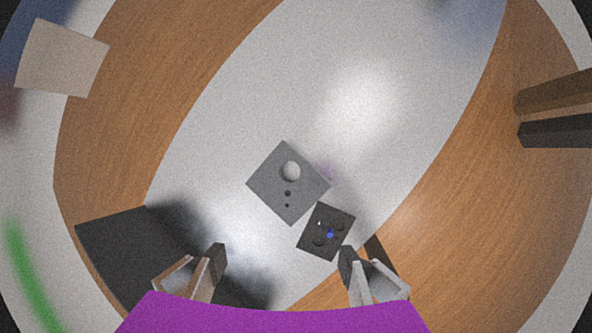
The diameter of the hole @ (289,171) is 5.4 cm.
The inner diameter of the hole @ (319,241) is 3.6 cm.
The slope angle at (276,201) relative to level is 0 deg.
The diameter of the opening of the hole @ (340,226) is 2.8 cm.
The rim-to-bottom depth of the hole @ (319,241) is 1.0 cm.
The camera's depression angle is 81 deg.
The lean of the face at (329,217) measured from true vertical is 90 deg.
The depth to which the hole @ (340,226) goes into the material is 0.8 cm.
